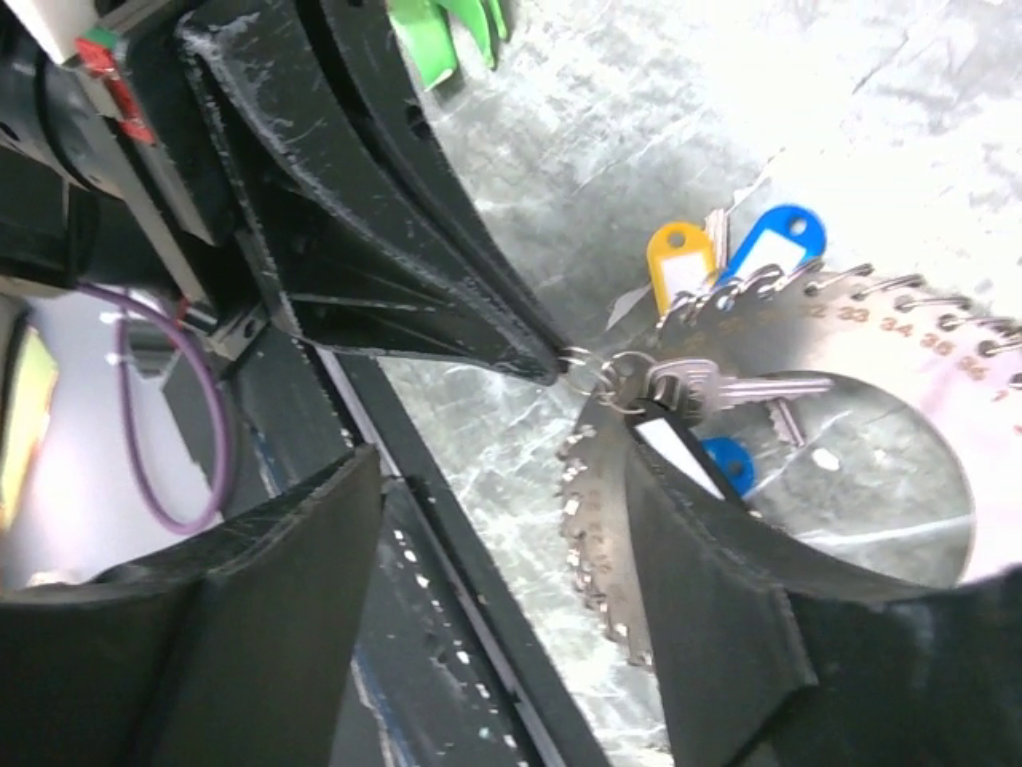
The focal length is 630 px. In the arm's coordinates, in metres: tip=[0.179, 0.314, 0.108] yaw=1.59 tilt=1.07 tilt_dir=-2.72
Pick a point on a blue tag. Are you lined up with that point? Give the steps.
Blue tag: pixel (786, 238)
Where the gripper would land if lowered vertically: (611, 449)
Error right in the image ~ 0.045 m
Error up in the image ~ 0.068 m
Image right, in the arm's axes = (cos(yaw), sin(yaw)) = (cos(1.59), sin(1.59)) = (-0.019, 1.000)
Image up, in the arm's axes = (-sin(yaw), cos(yaw)) = (-1.000, -0.019)
Move = error right * image right + error up * image up = 0.045 * (-0.019, 1.000) + 0.068 * (-1.000, -0.019) = (-0.069, 0.044) m
Target = tip + move = (0.179, 0.314) + (-0.069, 0.044) = (0.110, 0.358) m
Length of the move = sqrt((-0.069)**2 + 0.044**2) = 0.082 m
Lined up (within 0.02 m)? 0.082 >= 0.02, so no
